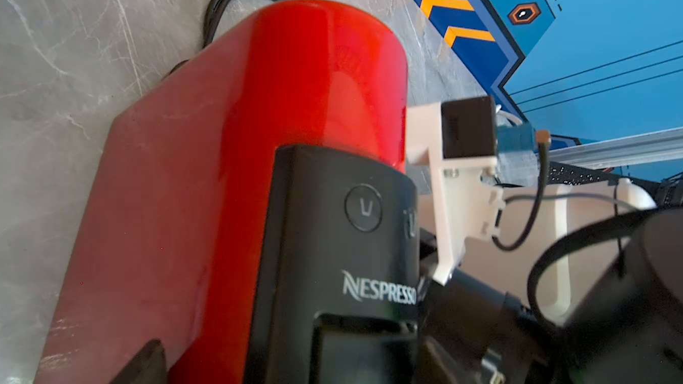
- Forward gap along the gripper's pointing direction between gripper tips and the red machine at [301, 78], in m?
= 0.043
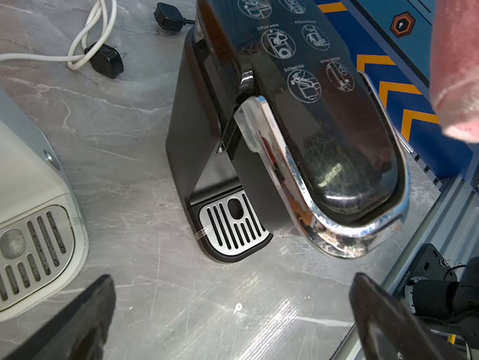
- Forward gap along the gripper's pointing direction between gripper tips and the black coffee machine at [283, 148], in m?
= 0.053
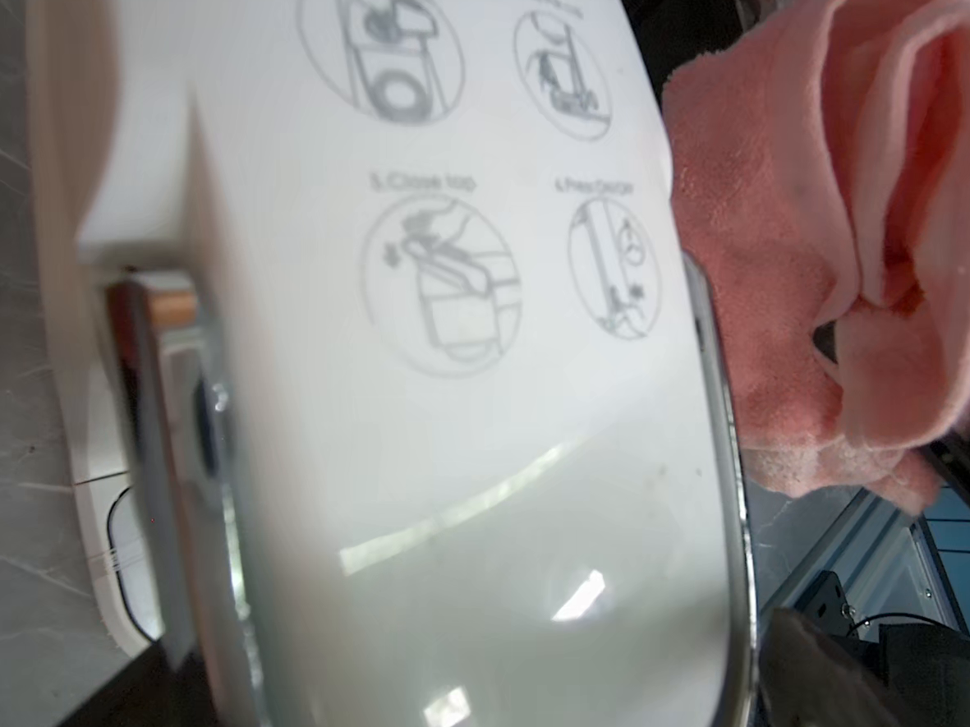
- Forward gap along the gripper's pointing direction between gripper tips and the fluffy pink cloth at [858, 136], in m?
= 0.076
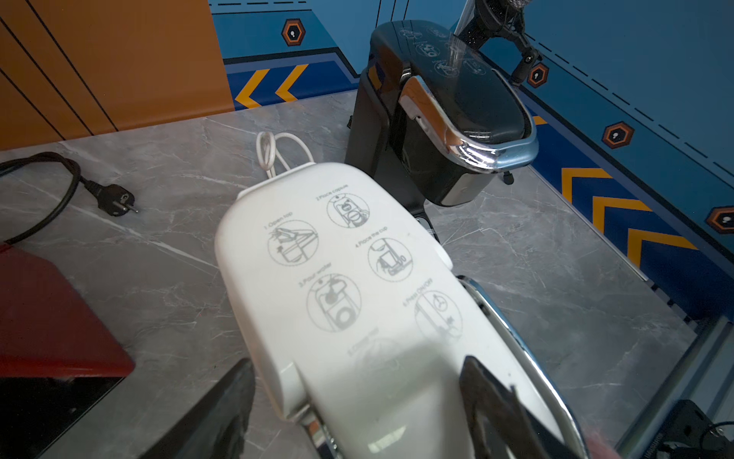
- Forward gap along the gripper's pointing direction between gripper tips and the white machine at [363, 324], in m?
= 0.012
